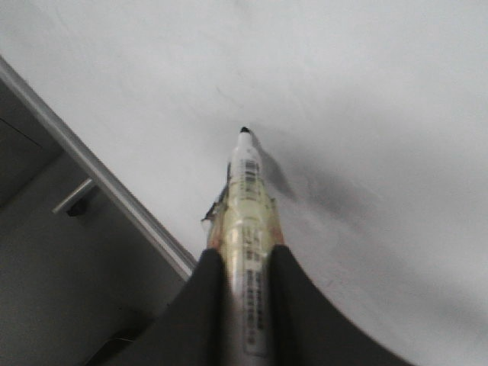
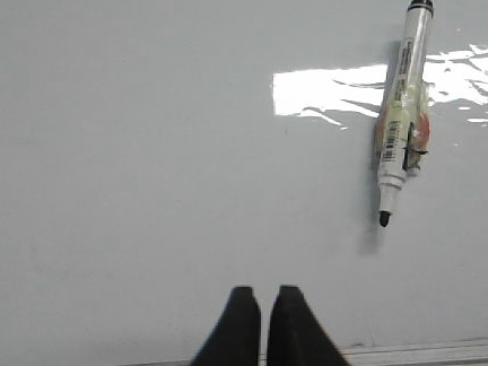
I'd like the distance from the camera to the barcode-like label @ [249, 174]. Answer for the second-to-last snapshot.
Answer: 5.4 in.
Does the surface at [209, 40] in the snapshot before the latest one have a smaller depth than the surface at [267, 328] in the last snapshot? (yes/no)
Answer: Yes.
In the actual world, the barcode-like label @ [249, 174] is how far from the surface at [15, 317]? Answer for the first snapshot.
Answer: 50.2 in.
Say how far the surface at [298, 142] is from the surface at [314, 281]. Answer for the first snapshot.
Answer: 2.8 in.
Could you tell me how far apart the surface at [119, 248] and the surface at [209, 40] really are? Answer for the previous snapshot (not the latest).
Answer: 43.1 in.
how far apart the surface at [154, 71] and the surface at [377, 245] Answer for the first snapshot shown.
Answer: 5.7 in.
